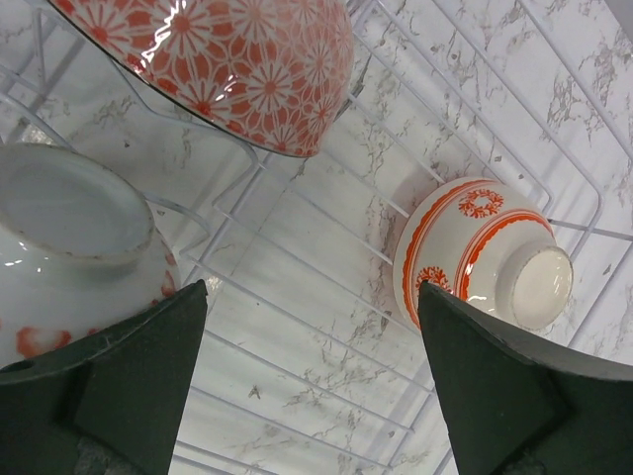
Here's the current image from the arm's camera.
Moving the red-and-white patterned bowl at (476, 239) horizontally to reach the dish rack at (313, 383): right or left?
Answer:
left
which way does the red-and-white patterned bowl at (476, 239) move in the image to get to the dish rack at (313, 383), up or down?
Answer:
down
